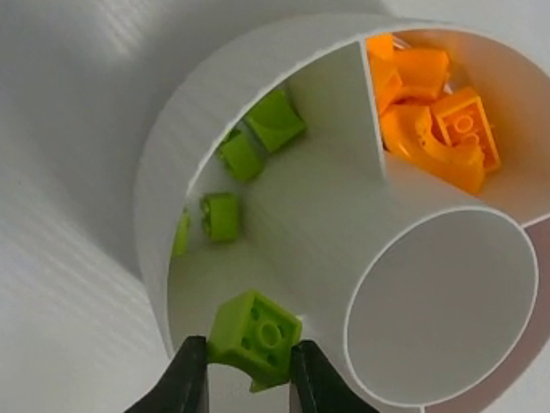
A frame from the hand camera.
Query: Give me the range from the camera to the point at (x=287, y=71).
Result: 16.1 centimetres.
Query: I'd like to know the distance between the point at (x=71, y=357) and the point at (x=444, y=330).
Result: 15.9 centimetres.
Query: distance from the point at (x=492, y=139) to the point at (x=18, y=23)?
Result: 17.1 centimetres.
Query: The point at (x=18, y=23) is how far from the camera?
Result: 22.1 centimetres.
Query: Can you see whether the point at (x=71, y=245) or the point at (x=444, y=330) is farther from the camera?
Result: The point at (x=71, y=245).
